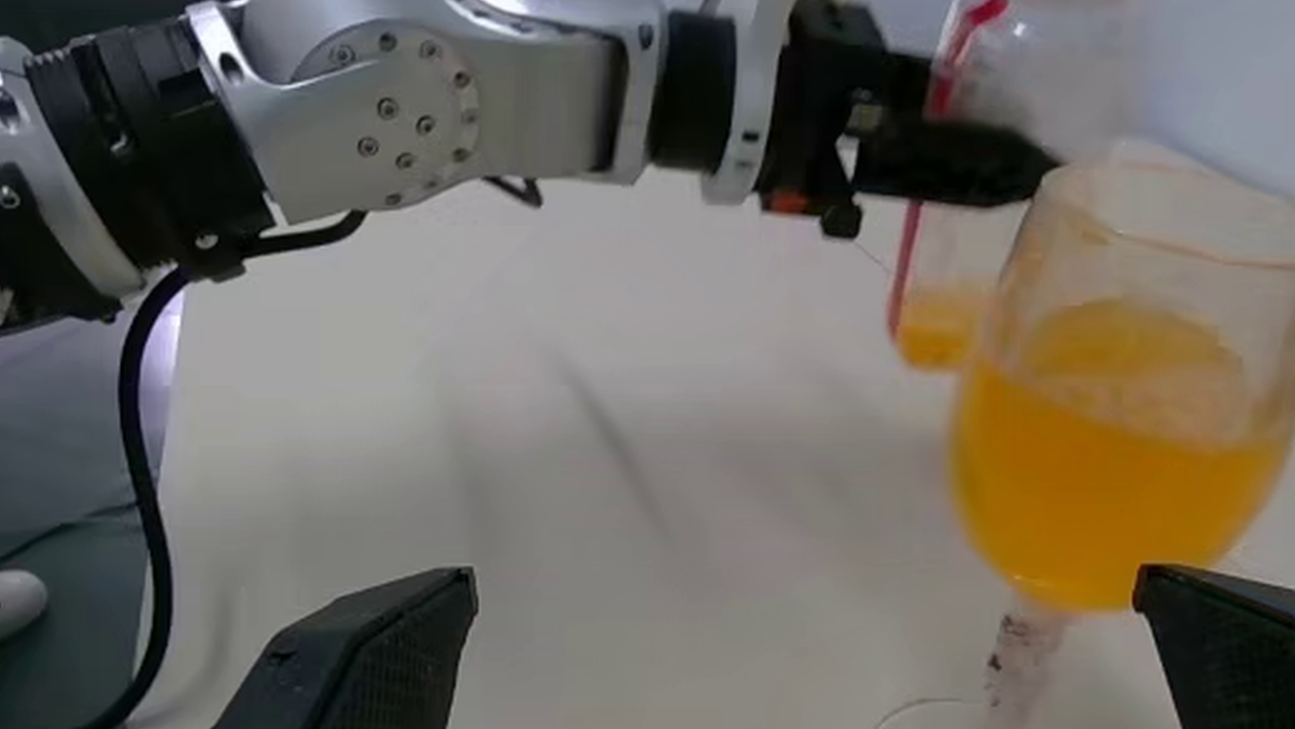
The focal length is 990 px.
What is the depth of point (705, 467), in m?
0.40
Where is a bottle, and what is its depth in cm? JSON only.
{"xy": [1035, 56], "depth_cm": 28.2}
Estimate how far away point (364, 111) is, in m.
0.26
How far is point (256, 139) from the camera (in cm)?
25.9
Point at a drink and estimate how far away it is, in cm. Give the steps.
Position in the image: (1113, 449)
Opposite edges: (966, 517), (1248, 380)
Apparent size = √((1248 - 966)² + (517 - 380)²) = 314 px
Real size ≈ 5.9 cm
Depth = focal length · real size / apparent size = 990 · 5.9 / 314 = 18.6 cm
